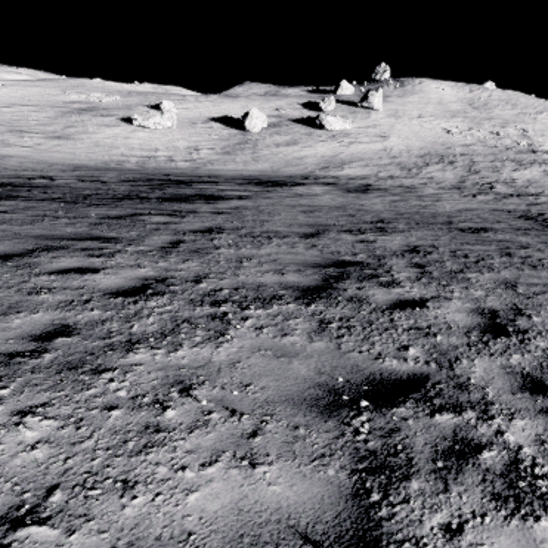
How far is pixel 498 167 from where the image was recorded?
1404 inches

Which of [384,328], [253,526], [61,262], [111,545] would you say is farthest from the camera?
[61,262]

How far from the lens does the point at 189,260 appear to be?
6985 millimetres

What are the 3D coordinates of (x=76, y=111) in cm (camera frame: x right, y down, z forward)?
(-1818, -1501, 4399)

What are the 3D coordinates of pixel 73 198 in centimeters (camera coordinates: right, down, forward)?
(-519, -196, 1237)

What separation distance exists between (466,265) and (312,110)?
1894 inches

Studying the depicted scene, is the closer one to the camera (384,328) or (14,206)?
(384,328)

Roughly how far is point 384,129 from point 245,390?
48.8 metres

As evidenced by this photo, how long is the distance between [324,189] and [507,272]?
583 inches

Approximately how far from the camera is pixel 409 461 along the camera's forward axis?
9.40ft

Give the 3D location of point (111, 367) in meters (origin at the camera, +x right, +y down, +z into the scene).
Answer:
(-1.23, 0.71, 3.64)

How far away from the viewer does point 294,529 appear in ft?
7.58

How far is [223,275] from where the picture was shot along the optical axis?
639 centimetres

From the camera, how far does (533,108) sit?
66.5m

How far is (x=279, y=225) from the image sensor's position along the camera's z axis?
36.0ft

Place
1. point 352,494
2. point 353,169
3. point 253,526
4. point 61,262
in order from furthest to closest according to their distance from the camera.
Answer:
point 353,169 > point 61,262 > point 352,494 > point 253,526

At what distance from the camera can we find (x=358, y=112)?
174ft

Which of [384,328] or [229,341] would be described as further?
[384,328]

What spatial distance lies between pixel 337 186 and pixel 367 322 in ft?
65.9

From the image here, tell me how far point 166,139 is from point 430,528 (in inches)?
1595

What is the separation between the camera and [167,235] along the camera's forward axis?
28.2ft

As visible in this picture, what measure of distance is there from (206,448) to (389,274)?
5.04 m

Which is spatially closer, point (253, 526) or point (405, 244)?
point (253, 526)
